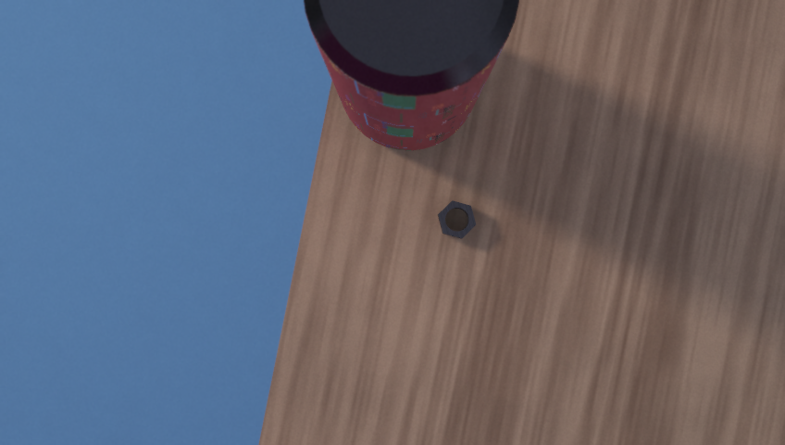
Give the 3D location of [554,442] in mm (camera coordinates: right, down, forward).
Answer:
(62, 84, 348)

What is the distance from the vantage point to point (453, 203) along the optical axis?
1.129ft

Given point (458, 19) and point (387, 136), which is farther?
point (387, 136)

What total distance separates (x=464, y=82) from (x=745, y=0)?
0.18m

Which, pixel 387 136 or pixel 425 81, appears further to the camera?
pixel 387 136

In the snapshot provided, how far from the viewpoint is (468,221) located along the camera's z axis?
1.129ft

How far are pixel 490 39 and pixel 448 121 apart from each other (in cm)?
7.3

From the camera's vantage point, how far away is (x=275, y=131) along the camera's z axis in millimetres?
1067

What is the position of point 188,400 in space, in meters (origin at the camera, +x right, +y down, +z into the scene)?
(-0.237, 0.206, 1.059)

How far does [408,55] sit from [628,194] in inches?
6.33

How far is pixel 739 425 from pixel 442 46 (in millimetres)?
213

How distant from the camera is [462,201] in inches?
13.82

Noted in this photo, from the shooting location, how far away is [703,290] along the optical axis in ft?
1.15

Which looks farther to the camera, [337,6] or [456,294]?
[456,294]

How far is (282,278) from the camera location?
1062mm

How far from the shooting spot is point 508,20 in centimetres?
22.1

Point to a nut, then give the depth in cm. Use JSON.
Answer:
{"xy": [469, 219], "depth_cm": 34.4}

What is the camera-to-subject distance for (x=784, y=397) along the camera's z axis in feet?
1.14
